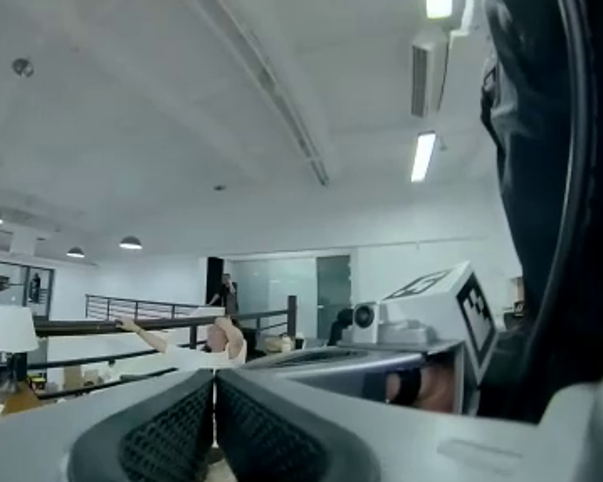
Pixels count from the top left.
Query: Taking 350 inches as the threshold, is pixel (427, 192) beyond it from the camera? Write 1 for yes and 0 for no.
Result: 0
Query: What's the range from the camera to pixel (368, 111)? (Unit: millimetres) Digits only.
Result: 3300
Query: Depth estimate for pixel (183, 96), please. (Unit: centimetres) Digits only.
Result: 270.1
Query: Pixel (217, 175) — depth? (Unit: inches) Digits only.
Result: 186.1
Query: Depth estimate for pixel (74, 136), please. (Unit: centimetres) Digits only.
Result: 274.0
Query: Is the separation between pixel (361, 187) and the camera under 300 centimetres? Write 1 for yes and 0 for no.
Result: 0
